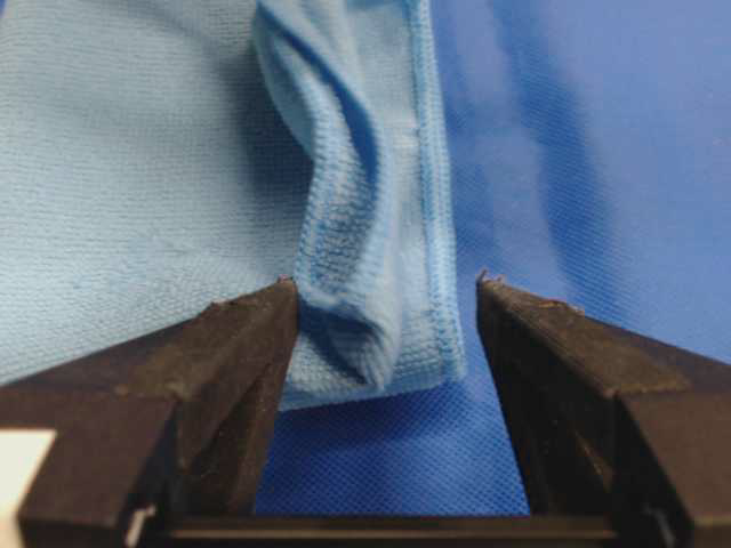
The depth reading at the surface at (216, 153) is 8 inches.
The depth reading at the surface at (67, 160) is 8 inches.
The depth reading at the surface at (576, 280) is 8 inches.
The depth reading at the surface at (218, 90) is 8 inches.
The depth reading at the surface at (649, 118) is 9 inches.
